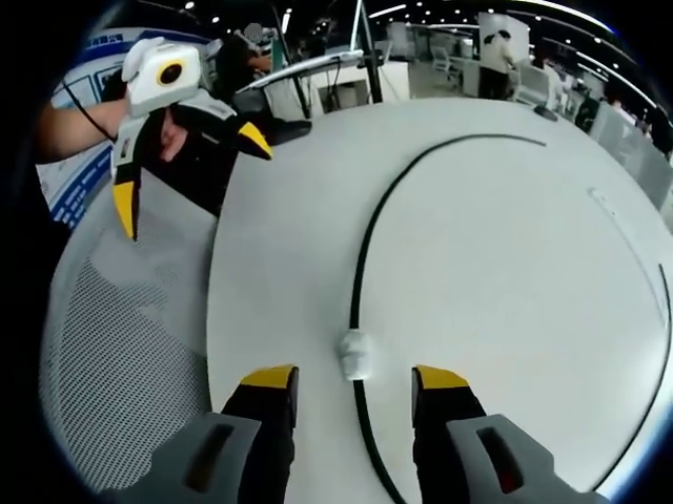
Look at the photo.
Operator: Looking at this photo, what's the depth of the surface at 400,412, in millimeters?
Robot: 115 mm
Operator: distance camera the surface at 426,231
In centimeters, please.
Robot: 19.5 cm
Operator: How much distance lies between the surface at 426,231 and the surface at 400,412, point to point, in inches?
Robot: 6.0 in
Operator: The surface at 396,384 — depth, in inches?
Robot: 5.0 in
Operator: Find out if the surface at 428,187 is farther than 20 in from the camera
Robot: no
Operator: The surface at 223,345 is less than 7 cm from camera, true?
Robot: no
